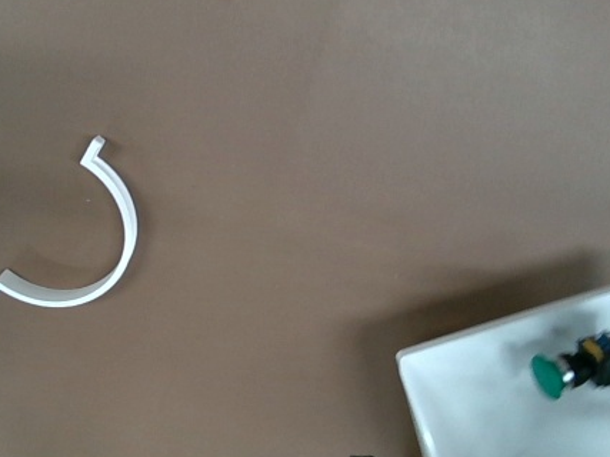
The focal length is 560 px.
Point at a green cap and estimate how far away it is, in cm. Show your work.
Pixel: (546, 374)
Opposite edges: (534, 356), (560, 393)
Apparent size = √((560 - 534)² + (393 - 356)²) = 45 px
Real size ≈ 3.8 cm
Depth = focal length × real size / apparent size = 560 × 3.8 / 45 = 47.3 cm
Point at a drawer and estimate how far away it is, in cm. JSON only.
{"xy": [489, 440], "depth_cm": 53.0}
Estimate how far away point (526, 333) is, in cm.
49.3
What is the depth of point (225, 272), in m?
0.547
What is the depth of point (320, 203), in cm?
51.9
